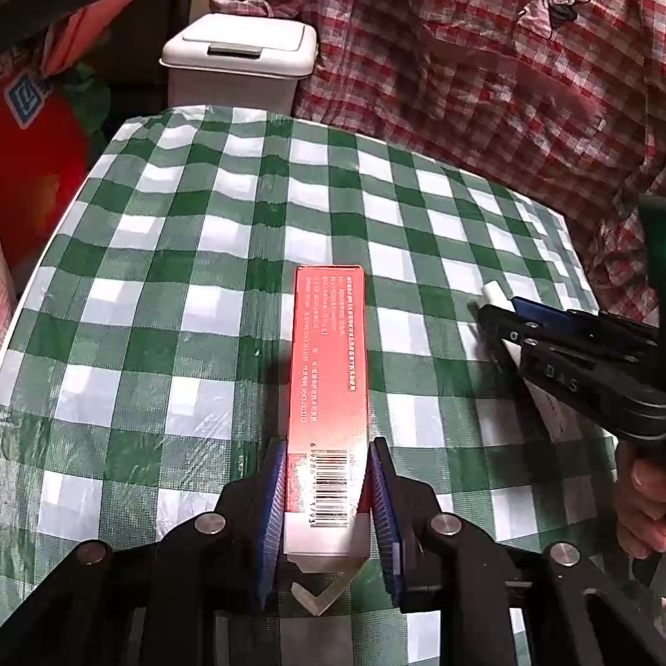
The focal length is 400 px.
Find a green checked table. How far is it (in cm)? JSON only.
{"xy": [175, 291], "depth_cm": 21.4}
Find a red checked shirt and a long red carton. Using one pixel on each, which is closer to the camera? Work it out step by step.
Red checked shirt: pixel (555, 71), depth ≈ 41.2 cm
Long red carton: pixel (330, 366), depth ≈ 13.0 cm
Comparison: 13.0 < 41.2
Answer: long red carton
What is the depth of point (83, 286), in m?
0.198
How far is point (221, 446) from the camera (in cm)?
17.9
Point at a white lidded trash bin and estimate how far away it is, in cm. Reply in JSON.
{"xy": [243, 62], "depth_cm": 37.0}
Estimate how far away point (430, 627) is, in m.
0.155
